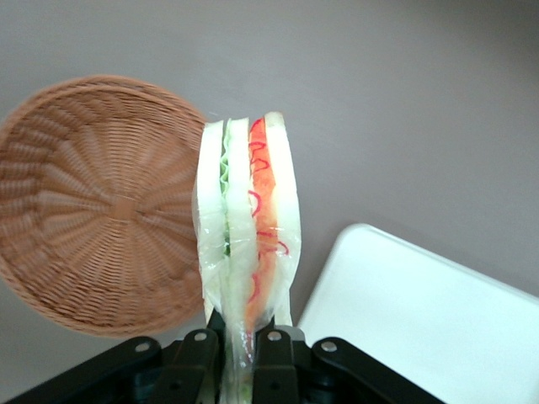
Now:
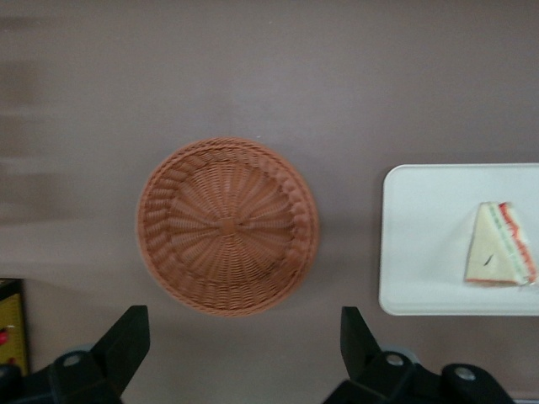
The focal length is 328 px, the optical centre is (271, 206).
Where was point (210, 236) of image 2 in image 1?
[94, 212]
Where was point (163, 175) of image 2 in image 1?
[58, 101]
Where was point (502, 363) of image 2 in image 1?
out of view
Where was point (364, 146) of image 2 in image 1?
[335, 183]
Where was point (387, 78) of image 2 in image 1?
[395, 117]
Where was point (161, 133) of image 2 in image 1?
[87, 49]
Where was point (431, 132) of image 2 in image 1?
[416, 202]
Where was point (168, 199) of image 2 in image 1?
[56, 137]
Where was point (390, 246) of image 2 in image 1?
[315, 315]
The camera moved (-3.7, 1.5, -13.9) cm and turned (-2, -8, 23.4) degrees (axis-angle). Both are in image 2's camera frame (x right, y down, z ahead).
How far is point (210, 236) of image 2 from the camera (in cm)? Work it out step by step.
Match in image 1: (94, 212)
Lens distortion: small
With the camera's turn undone = (94, 212) rotated by (2, 8, -23.4) degrees = (162, 257)
Shift in x = 162 - 210 = -48 px
Pixels from centre = 162 - 271 = -109 px
Depth = (focal length × move right - pixels from centre × move ahead) / shift = (328 × (-3.7) - (-109) × (-13.9)) / (-48) = (-1213.6 - 1515.1) / (-48) = -2728.7 / (-48) = 56.8 cm
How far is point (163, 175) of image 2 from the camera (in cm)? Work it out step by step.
Match in image 1: (58, 101)
Lens distortion: small
With the camera's turn undone = (58, 101) rotated by (2, 8, -23.4) degrees = (92, 176)
Shift in x = 92 - 163 = -71 px
Pixels from centre = 92 - 271 = -179 px
Depth = (focal length × move right - pixels from centre × move ahead) / shift = (328 × (-3.7) - (-179) × (-13.9)) / (-71) = (-1213.6 - 2488.1) / (-71) = -3701.7 / (-71) = 52.1 cm
